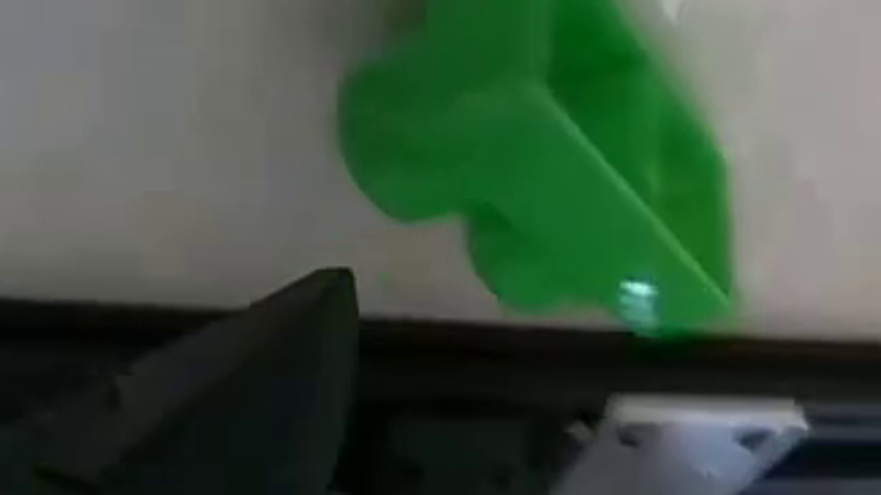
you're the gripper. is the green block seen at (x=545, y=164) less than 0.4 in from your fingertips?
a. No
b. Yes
a

